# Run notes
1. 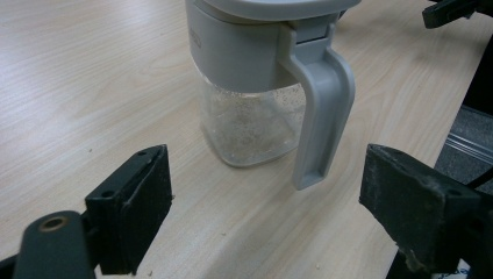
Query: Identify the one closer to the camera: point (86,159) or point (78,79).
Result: point (86,159)
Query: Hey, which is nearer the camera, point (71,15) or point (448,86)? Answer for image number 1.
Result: point (448,86)
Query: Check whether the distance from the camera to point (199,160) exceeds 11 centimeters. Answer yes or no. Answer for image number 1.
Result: Yes
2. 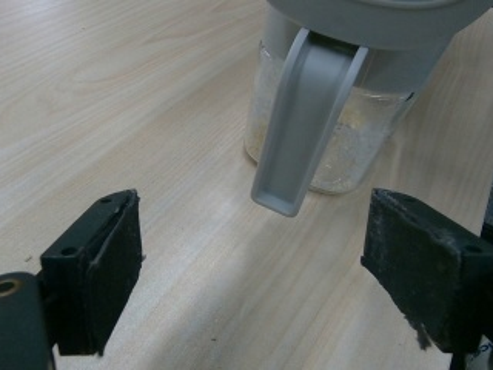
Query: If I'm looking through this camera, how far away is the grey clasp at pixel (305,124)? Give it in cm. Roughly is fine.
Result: 12
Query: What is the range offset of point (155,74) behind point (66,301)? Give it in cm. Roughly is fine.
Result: 17
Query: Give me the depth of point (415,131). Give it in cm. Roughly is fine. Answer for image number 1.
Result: 21
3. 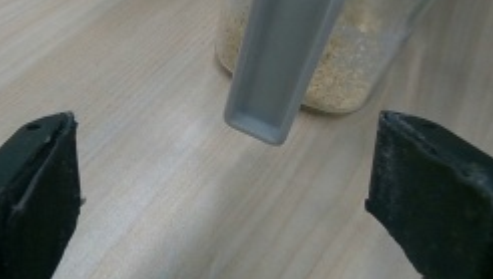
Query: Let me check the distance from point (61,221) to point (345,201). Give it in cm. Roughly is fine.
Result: 11
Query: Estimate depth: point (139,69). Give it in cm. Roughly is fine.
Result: 18
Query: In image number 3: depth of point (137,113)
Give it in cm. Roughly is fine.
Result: 17
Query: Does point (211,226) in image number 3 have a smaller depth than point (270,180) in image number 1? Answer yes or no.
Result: Yes
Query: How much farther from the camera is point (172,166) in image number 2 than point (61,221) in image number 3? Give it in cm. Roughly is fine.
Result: 10
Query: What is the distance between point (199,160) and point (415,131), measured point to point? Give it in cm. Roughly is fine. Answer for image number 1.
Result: 18
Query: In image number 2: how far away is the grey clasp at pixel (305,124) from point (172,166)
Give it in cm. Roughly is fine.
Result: 9
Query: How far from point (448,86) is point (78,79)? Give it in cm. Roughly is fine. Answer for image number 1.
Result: 37
